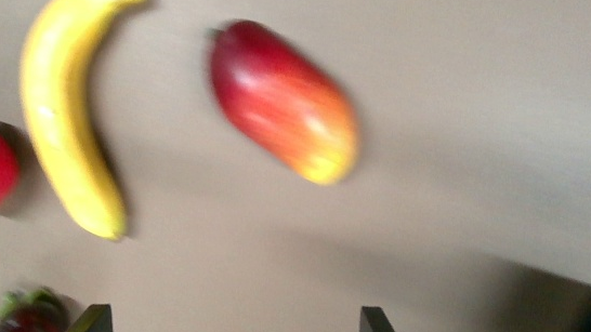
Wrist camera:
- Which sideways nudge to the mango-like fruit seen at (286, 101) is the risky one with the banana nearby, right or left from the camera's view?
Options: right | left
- left
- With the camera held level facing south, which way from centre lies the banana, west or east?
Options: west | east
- east
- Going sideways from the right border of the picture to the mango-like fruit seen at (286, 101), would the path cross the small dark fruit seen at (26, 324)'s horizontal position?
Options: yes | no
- no
